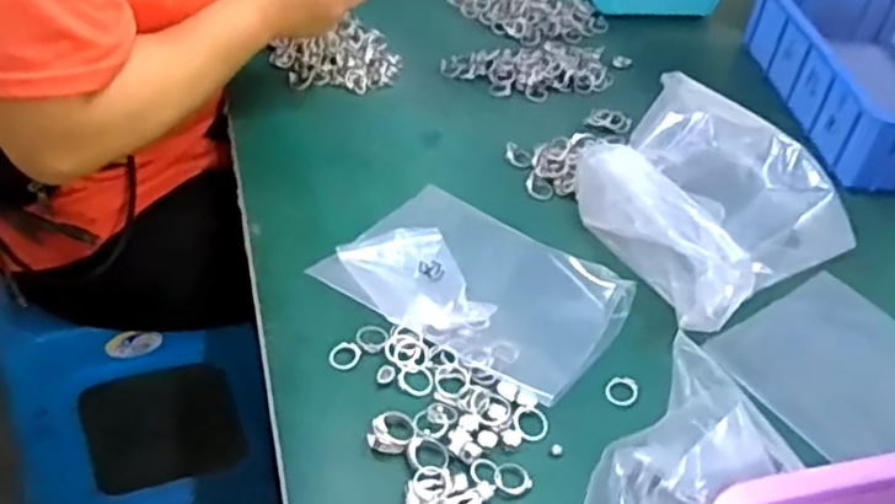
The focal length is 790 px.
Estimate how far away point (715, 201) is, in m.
0.55
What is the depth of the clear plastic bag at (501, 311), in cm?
56.4
